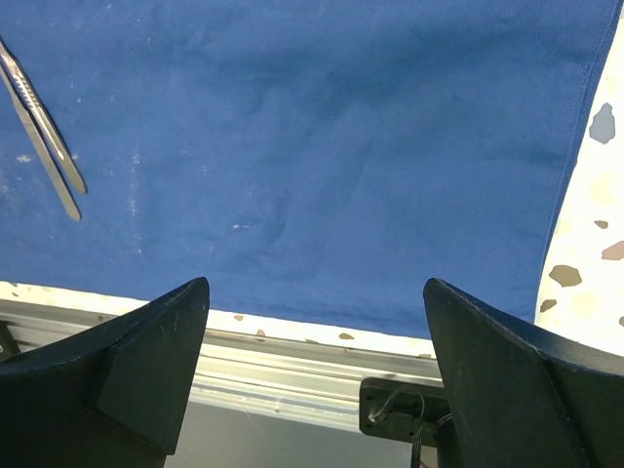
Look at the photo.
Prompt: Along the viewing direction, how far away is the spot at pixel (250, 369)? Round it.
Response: 37 centimetres

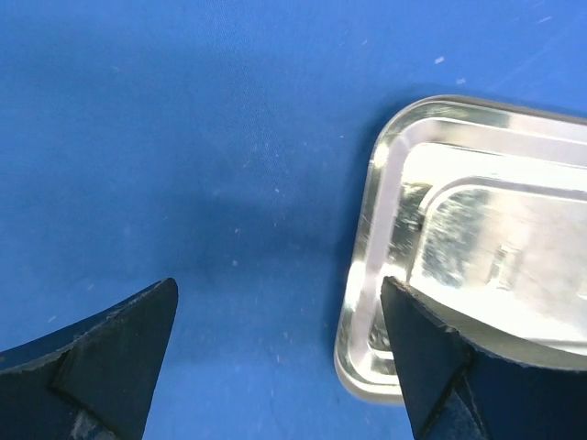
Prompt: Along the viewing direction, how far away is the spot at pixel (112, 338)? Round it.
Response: 9 centimetres

